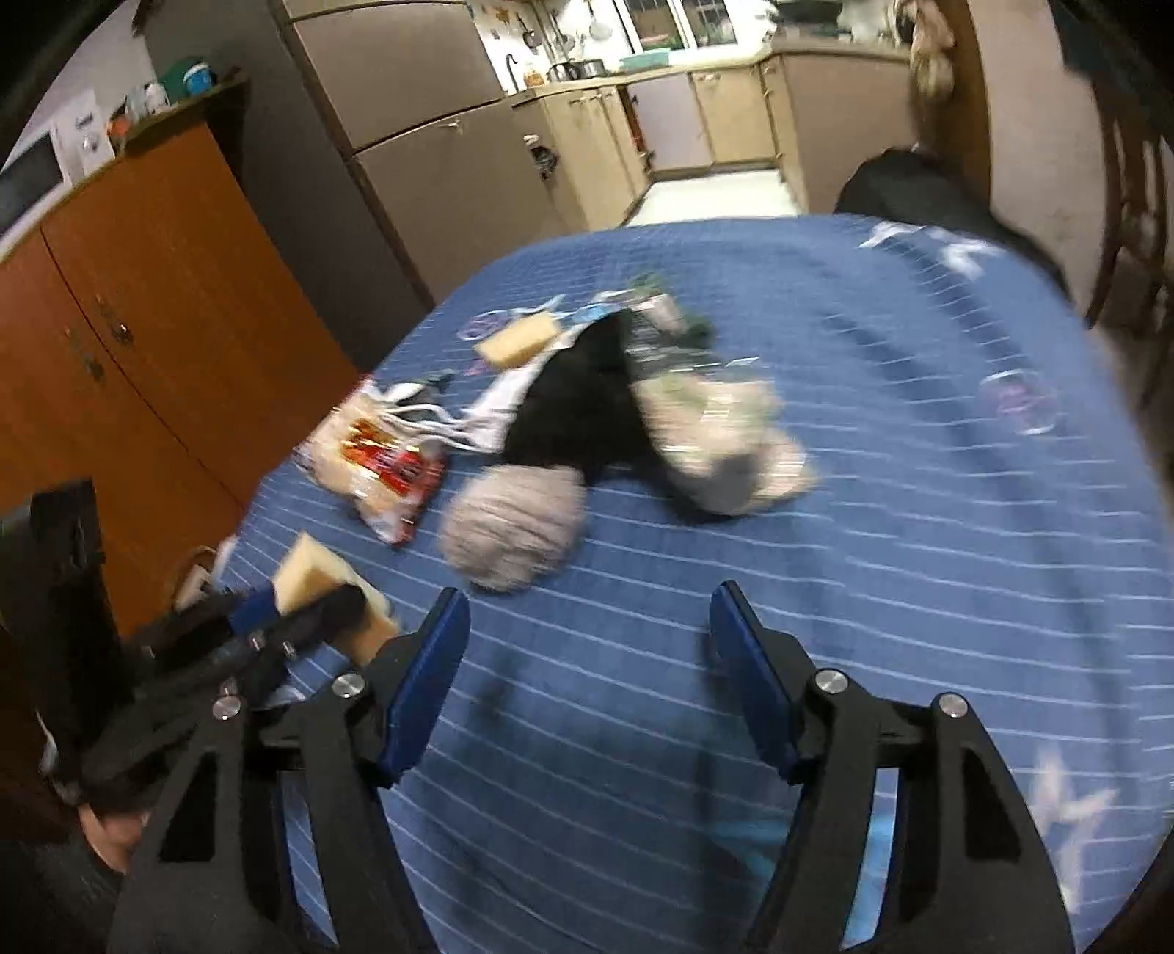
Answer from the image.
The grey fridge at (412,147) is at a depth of 653 mm.
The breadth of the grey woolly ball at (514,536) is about 54 mm.
